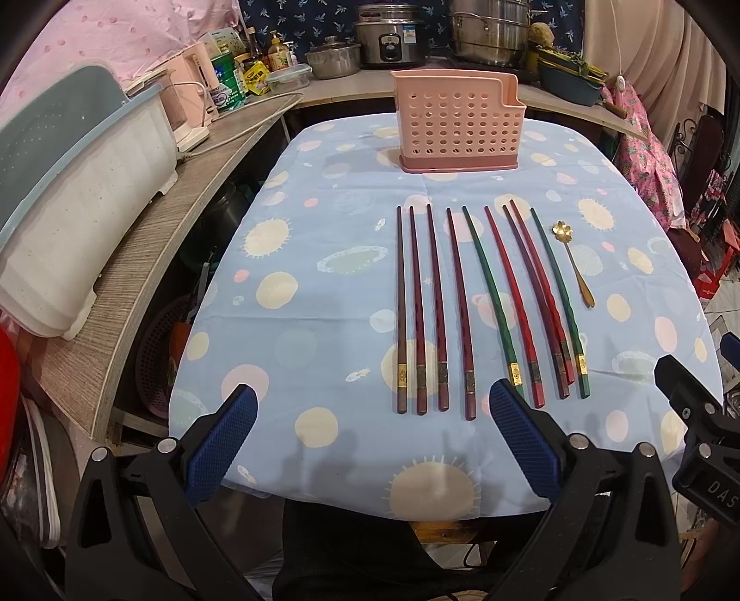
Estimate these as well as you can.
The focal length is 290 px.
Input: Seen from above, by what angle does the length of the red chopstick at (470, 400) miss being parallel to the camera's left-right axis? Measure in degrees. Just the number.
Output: 86
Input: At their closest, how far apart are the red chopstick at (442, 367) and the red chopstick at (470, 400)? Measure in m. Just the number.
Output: 0.013
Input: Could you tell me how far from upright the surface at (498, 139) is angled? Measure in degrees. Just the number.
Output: 1
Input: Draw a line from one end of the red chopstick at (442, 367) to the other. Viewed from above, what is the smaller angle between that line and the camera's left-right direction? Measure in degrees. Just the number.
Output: 86
